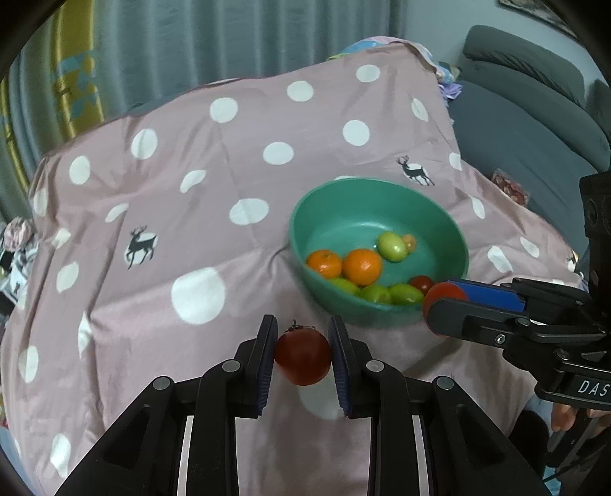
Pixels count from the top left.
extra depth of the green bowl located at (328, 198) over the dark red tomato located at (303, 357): 8 in.
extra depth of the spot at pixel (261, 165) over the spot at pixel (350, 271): 8 in.
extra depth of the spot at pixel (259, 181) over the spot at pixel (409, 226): 5 in.
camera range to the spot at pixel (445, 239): 10 in.
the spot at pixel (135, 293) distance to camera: 9 in.
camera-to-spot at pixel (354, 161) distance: 20 in.
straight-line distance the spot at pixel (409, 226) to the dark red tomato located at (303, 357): 11 in.
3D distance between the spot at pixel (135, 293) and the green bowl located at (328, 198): 11 in.
